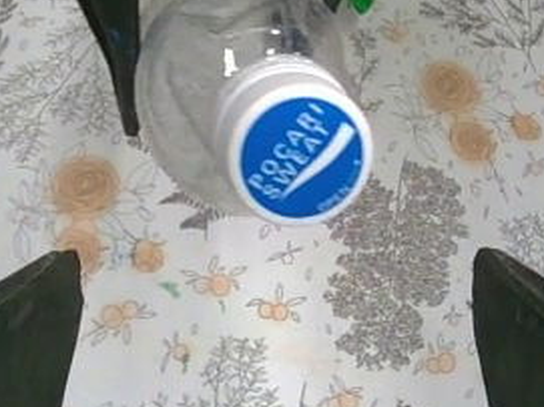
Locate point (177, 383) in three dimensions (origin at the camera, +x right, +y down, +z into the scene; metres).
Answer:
(-0.050, 0.095, 0.422)

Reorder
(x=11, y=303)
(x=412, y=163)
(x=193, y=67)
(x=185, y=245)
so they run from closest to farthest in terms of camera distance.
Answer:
(x=11, y=303)
(x=193, y=67)
(x=185, y=245)
(x=412, y=163)

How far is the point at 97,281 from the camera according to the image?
1.443 feet

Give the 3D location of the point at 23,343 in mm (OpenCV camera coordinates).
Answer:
(-37, 21, 119)

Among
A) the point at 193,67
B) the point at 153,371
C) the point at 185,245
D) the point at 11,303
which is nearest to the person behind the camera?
the point at 11,303

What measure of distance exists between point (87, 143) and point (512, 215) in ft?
0.85

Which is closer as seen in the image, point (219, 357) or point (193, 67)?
point (193, 67)

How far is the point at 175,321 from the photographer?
17.13 inches

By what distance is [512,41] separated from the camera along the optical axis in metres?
0.53

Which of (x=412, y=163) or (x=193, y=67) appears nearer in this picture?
(x=193, y=67)

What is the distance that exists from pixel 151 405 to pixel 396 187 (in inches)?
7.49

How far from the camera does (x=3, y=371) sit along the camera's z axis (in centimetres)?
11.0

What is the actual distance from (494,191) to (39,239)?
10.69 inches

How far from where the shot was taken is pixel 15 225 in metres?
0.45

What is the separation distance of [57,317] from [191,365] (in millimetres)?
298

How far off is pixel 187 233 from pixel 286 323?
0.250 feet

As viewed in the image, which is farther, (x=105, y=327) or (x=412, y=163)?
(x=412, y=163)

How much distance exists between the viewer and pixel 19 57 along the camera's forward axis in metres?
0.49

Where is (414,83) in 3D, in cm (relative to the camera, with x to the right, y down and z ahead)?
(9.3, -7.8, 50.9)

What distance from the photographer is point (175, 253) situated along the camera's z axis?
0.45 metres

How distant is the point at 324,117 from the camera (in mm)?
148

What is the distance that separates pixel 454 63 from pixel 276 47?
0.36 m

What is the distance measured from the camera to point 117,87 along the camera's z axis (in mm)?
275
